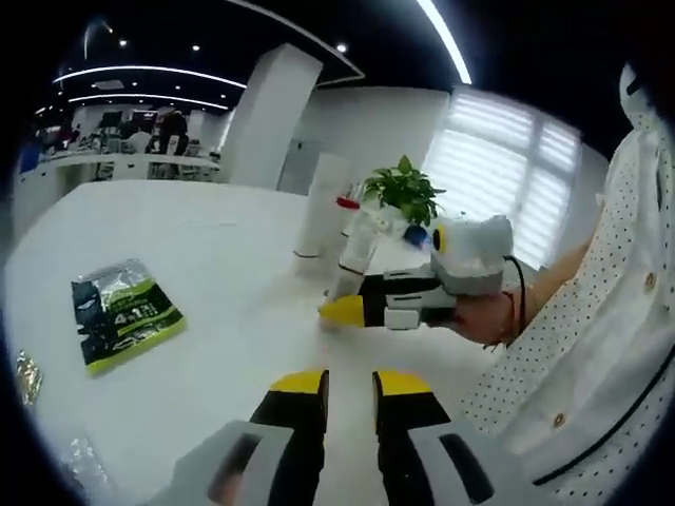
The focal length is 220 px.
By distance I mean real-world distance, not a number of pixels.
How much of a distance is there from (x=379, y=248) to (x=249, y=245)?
16.62 inches

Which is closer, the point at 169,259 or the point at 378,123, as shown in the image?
the point at 169,259

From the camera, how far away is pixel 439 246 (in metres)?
0.204

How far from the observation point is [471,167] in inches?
76.68

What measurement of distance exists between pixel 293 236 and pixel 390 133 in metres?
2.585

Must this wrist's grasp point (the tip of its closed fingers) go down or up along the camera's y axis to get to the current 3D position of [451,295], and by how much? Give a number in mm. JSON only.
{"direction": "up", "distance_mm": 24}

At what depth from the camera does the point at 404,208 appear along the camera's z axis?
92.2 centimetres

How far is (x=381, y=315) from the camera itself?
202mm

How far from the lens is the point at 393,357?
238mm

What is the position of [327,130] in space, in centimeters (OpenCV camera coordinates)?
(-29.6, -210.0, 295.3)

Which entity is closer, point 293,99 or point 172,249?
point 172,249

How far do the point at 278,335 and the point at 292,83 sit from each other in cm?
310.1

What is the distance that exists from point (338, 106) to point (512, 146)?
255.3 cm

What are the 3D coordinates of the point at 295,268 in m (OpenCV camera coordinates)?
(-0.080, 0.002, 0.346)

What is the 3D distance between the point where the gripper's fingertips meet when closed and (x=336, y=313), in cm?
8.9

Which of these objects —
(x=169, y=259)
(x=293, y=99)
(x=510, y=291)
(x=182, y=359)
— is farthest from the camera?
(x=293, y=99)

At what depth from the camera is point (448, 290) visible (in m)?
0.191

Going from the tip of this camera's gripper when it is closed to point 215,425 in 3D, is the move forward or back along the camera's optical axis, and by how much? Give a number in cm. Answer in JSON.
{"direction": "back", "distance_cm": 2.3}

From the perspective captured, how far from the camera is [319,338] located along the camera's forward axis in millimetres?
229

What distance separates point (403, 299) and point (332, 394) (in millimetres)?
108

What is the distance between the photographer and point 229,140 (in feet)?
7.599

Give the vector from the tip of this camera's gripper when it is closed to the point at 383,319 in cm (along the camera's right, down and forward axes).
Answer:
(3.7, -0.1, 7.8)

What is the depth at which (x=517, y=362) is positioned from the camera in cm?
16.0

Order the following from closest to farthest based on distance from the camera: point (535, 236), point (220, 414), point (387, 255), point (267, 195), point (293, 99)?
point (220, 414) < point (387, 255) < point (267, 195) < point (535, 236) < point (293, 99)

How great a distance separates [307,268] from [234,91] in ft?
18.831

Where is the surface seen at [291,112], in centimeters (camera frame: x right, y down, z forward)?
(-71.5, -200.8, 232.1)
